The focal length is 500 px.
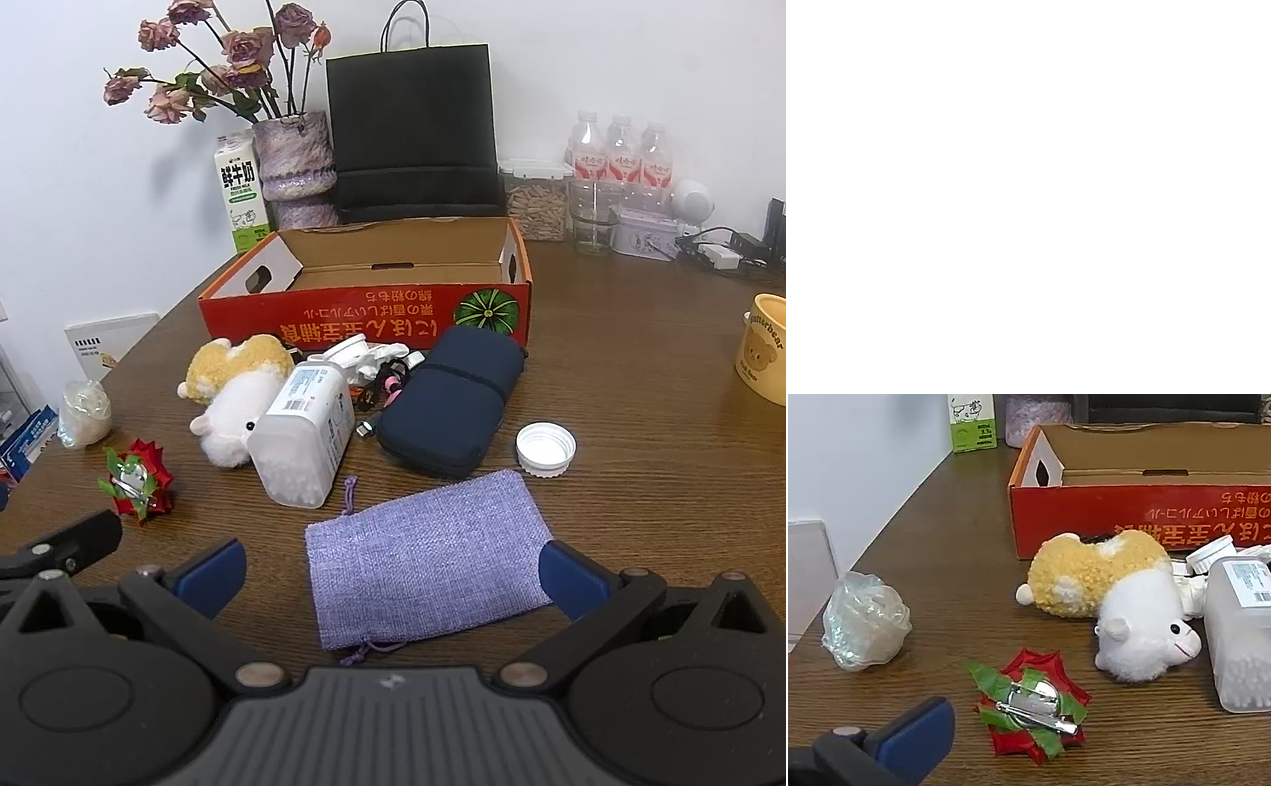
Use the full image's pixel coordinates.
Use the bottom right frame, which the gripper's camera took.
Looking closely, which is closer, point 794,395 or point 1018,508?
point 1018,508

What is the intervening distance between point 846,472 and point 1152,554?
80.9 cm

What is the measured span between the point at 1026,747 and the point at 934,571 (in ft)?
0.783

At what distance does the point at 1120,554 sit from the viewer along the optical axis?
340 mm

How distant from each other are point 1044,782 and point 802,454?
0.939 meters

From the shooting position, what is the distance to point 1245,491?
39.4cm

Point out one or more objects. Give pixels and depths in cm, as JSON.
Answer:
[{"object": "red-and-green ribbon bow", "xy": [1030, 705], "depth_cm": 26.2}]

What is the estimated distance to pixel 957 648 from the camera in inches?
14.31

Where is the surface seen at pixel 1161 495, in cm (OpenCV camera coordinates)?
(11.0, -8.0, 40.7)

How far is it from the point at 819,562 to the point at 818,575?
3.8 centimetres

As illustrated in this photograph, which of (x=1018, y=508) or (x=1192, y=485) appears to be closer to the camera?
(x=1192, y=485)

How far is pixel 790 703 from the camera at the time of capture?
0.327 m

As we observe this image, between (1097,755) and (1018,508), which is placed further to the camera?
(1018,508)

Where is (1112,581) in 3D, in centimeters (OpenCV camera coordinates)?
(5.6, -0.6, 33.5)

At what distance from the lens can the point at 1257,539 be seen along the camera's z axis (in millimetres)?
419

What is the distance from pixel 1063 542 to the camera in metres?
0.366

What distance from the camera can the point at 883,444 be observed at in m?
0.920

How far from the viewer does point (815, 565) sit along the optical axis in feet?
3.576
